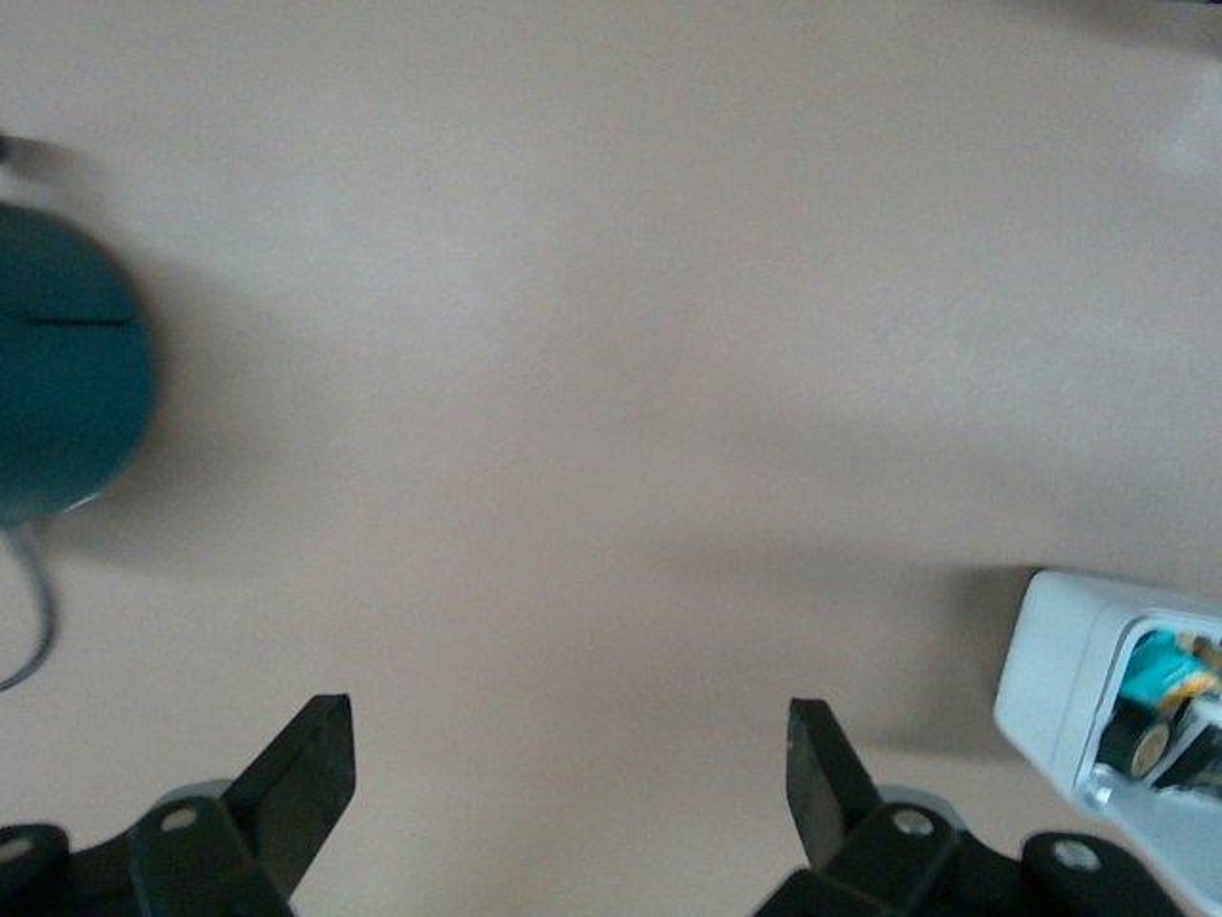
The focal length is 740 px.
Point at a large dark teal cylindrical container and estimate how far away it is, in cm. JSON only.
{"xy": [60, 383], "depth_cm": 45.1}
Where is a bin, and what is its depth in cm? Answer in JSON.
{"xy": [1070, 648], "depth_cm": 52.4}
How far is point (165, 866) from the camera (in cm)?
9.5
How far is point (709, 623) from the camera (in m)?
0.59
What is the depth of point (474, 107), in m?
0.53
